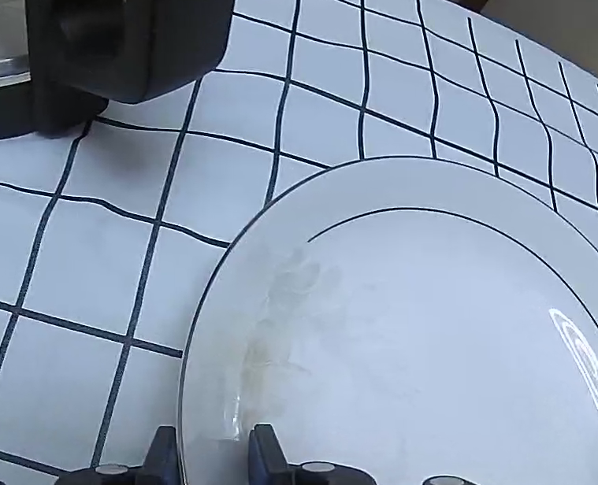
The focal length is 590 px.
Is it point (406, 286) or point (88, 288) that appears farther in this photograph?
point (406, 286)

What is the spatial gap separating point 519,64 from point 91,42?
0.296m

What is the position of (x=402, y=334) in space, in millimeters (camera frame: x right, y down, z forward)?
(37, 32, 207)

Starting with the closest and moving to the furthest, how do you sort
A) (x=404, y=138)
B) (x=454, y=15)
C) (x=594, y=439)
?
(x=594, y=439) → (x=404, y=138) → (x=454, y=15)

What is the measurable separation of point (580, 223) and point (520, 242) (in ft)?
0.301

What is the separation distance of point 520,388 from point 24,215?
0.197 metres

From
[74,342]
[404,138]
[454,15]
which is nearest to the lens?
[74,342]

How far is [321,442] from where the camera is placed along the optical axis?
0.177 metres

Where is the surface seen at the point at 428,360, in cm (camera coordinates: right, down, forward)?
(4.7, 4.2, 20.7)

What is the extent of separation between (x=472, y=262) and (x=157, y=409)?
5.17 inches

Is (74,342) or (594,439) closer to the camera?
(74,342)

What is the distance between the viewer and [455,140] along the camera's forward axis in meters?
0.293

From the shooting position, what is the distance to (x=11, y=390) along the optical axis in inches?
6.42

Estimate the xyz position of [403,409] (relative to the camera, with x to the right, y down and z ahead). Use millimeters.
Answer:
(37, 56, 195)

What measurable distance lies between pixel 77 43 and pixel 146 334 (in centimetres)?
9.7

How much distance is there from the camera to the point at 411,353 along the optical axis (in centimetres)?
20.6

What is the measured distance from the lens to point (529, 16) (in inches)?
41.14

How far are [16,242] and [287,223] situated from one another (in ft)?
0.308

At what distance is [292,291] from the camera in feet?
0.626

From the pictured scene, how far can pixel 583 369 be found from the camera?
0.738 ft

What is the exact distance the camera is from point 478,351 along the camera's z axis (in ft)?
0.707

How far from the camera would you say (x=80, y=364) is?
0.574ft

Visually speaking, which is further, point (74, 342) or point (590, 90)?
point (590, 90)
